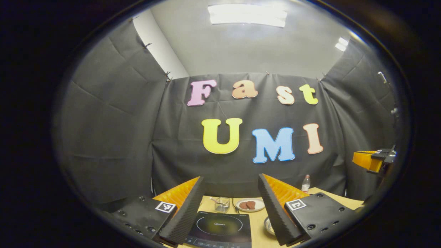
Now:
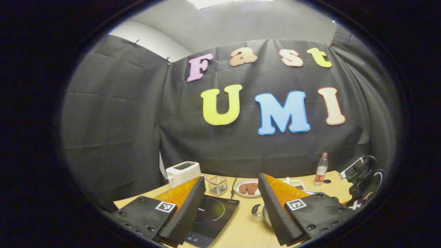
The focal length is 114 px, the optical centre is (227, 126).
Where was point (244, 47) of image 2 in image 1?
[247, 79]
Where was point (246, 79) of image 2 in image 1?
[245, 113]
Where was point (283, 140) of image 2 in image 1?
[273, 167]
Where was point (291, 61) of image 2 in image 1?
[285, 99]
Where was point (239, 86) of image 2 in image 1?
[240, 120]
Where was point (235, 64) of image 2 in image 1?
[237, 97]
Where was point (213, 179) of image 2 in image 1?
[217, 199]
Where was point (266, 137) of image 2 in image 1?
[259, 165]
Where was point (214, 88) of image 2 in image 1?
[215, 117]
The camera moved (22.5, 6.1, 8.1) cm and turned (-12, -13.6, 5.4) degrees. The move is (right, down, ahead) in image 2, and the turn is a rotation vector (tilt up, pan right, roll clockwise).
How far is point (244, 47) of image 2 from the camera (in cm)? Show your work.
Same point in image 1: (247, 79)
Lens distortion: too large to triangulate
Estimated depth ≈ 85.9 cm
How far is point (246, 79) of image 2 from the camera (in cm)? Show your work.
Same point in image 1: (245, 113)
Lens distortion: too large to triangulate
Estimated depth ≈ 82.7 cm
